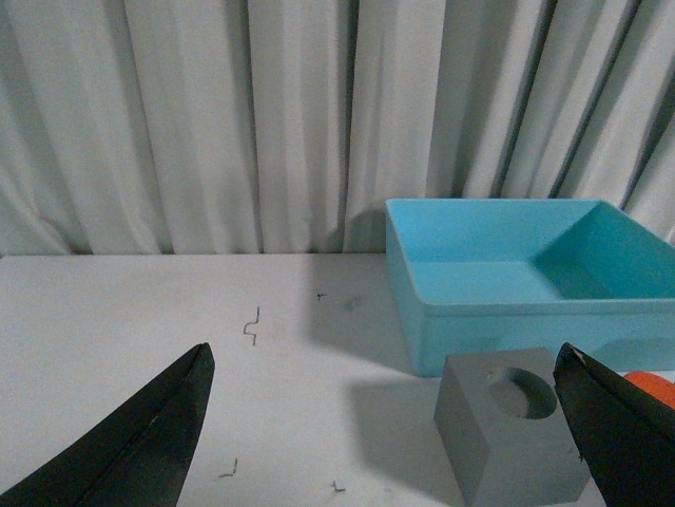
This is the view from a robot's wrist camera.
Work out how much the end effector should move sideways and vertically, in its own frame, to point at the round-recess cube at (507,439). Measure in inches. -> Right by 4 inches, down by 7 inches
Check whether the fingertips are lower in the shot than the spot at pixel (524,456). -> No
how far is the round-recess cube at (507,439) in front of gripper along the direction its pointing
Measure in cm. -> Approx. 10 centimeters
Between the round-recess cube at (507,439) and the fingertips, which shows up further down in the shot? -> The round-recess cube at (507,439)
